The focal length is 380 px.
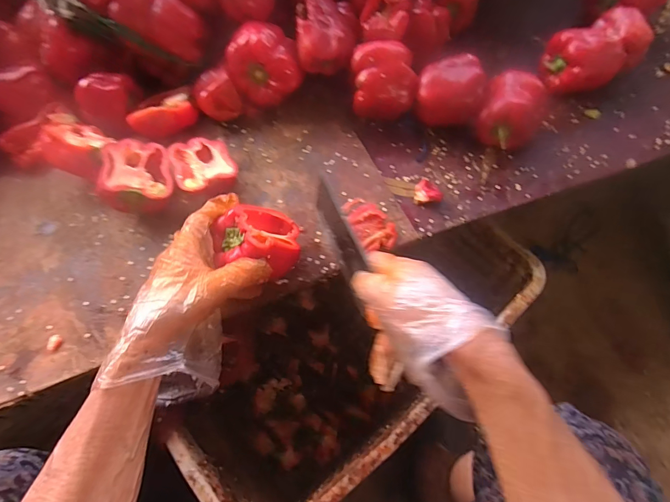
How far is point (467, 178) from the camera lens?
0.515m

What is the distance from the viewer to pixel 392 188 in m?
0.510

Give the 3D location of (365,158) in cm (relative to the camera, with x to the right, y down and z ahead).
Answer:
(4.2, -12.7, 51.7)

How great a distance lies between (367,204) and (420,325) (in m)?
0.232

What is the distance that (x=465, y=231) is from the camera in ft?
2.017

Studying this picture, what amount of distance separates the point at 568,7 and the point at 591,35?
23.8 centimetres

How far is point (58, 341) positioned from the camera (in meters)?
0.412

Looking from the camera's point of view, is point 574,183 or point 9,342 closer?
point 9,342

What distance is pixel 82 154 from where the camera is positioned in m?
0.464

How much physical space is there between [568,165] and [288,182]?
38.9 cm

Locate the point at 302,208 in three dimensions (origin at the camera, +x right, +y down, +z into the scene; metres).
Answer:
(-0.041, -0.054, 0.482)

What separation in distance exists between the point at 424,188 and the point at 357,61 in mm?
191

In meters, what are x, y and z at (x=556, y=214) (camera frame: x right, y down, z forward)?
(0.525, -0.088, 0.878)

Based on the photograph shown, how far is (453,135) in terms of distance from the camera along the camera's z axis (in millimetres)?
549

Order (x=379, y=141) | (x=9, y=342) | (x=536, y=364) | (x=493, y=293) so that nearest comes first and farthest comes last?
(x=9, y=342) → (x=379, y=141) → (x=493, y=293) → (x=536, y=364)

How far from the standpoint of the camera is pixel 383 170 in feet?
1.720

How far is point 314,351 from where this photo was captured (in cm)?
75.4

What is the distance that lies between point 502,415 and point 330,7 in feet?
1.751

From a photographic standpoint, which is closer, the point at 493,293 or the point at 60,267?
the point at 60,267

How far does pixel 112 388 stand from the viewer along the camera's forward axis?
29.4 cm

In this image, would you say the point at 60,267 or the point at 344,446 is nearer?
the point at 60,267

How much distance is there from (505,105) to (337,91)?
0.773 feet

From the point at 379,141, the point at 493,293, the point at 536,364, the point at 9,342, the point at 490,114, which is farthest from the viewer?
the point at 536,364
